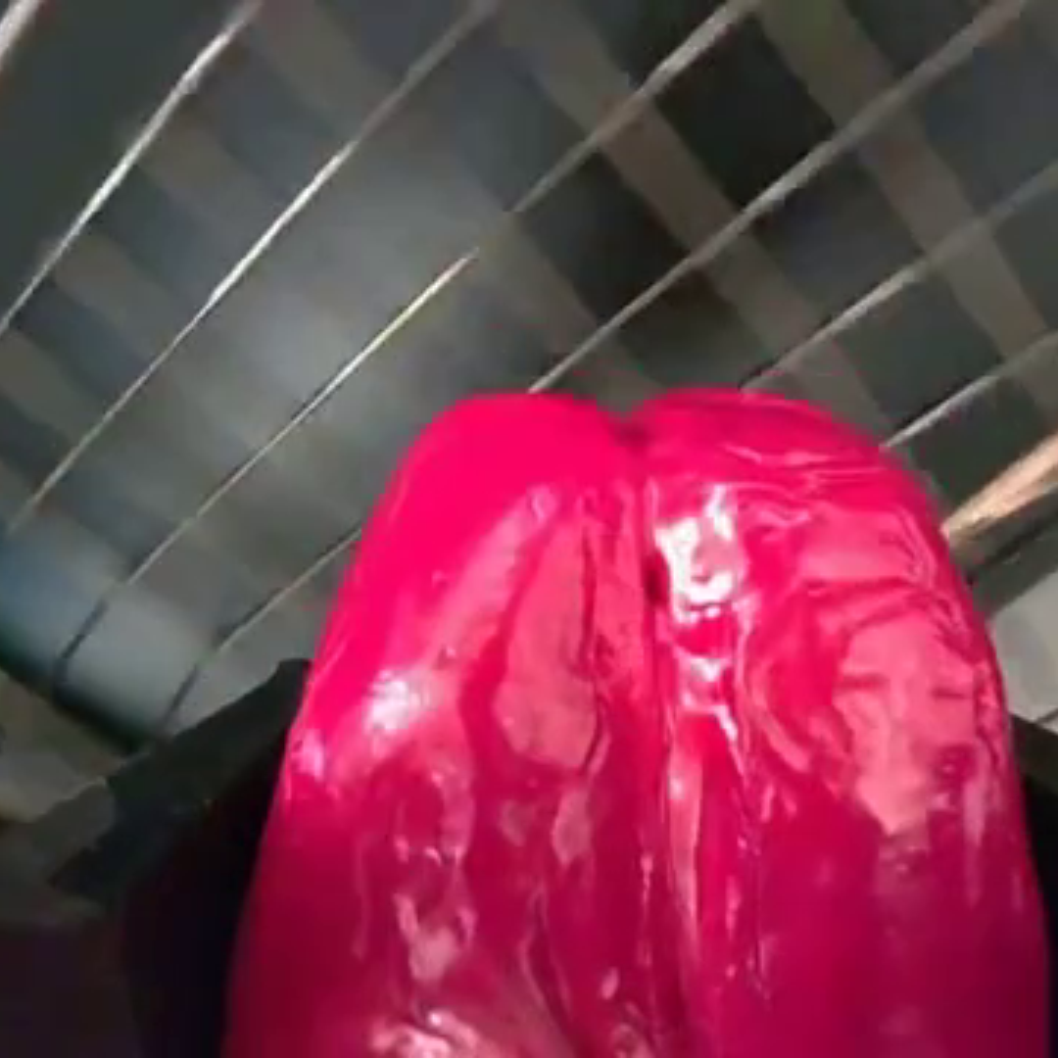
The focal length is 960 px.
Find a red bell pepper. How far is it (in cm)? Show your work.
Position in the image: (650, 733)
Edges: (292, 722), (1009, 722)
Size in pixels = 1009 - 292 = 717 px
Actual size ~ 5.3 cm
Depth = focal length * actual size / size in pixels = 960 * 5.3 / 717 = 7.1 cm
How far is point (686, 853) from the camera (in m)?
0.066
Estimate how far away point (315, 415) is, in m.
0.184
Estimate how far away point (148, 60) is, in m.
0.149
